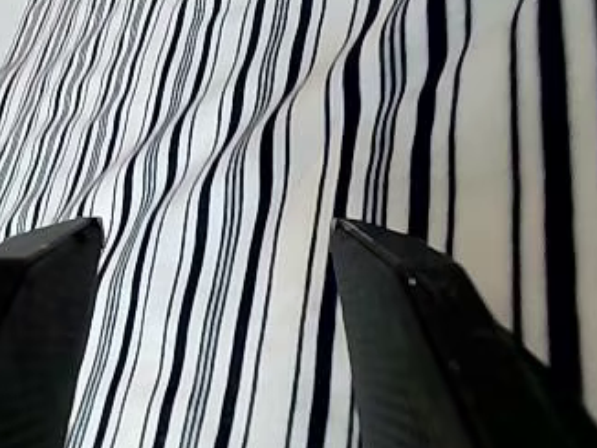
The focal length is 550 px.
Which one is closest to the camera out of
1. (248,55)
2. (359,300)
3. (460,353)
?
(460,353)

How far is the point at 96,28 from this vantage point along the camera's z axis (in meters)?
0.297

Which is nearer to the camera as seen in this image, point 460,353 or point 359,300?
point 460,353

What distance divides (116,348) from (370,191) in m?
0.094

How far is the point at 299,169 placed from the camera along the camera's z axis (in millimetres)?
154

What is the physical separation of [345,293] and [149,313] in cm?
8.4

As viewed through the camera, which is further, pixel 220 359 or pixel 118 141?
pixel 118 141

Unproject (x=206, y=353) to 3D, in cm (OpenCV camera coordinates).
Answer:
(-2.5, 3.5, 14.8)

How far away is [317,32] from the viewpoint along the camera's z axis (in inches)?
6.91

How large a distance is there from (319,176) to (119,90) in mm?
142

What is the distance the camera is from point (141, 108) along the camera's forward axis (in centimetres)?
22.7

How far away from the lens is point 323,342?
0.421 ft

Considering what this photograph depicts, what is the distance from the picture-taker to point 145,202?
195mm

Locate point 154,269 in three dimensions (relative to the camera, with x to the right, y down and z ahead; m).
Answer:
(-0.046, 0.015, 0.174)

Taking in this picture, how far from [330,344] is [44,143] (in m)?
0.218

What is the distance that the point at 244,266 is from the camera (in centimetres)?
15.2

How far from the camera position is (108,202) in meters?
0.213

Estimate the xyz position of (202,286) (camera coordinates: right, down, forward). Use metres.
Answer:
(-0.028, 0.018, 0.158)

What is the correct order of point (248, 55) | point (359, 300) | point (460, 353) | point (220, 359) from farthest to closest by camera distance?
point (248, 55)
point (220, 359)
point (359, 300)
point (460, 353)

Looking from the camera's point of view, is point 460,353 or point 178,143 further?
point 178,143

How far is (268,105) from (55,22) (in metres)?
0.241

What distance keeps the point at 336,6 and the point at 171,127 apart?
75mm

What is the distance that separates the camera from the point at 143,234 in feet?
0.607
